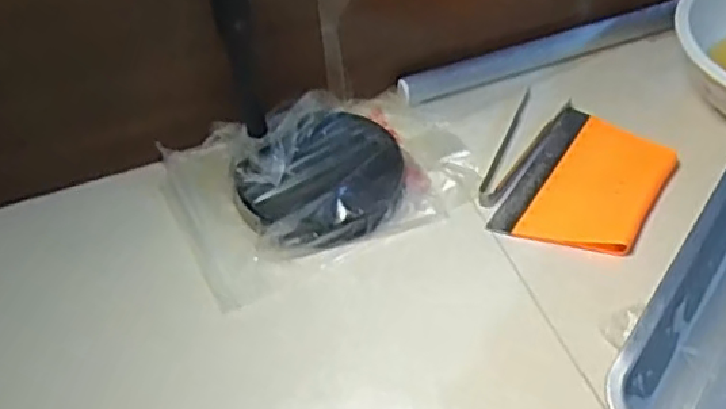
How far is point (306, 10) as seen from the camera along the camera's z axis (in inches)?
30.71

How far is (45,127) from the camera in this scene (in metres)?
1.019

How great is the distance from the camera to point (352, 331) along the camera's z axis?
68.6 cm

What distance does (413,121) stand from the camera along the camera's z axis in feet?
2.818

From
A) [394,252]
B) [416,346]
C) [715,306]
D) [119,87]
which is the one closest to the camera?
[715,306]

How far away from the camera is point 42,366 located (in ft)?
2.478

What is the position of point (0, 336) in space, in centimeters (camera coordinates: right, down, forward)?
(-32.9, 12.0, 72.3)

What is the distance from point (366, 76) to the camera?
90.5 cm

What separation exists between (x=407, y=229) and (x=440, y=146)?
0.119 meters

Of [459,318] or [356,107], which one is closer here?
[459,318]

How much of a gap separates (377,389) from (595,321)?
0.193 m

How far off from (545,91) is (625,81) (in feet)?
0.306

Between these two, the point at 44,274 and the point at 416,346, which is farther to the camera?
the point at 44,274

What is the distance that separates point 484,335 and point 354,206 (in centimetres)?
17.8

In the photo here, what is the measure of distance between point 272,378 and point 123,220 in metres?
0.258

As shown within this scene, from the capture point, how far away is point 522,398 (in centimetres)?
62.2

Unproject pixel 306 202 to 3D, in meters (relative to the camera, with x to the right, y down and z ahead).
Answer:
(-0.053, -0.002, 0.749)

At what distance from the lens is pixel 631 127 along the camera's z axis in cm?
82.5

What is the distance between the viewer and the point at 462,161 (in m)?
0.799

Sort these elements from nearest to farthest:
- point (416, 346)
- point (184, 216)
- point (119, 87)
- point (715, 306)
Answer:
point (715, 306) < point (416, 346) < point (184, 216) < point (119, 87)

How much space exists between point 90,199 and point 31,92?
25.8 cm

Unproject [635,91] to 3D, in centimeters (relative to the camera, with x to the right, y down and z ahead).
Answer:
(30.5, -12.6, 86.3)
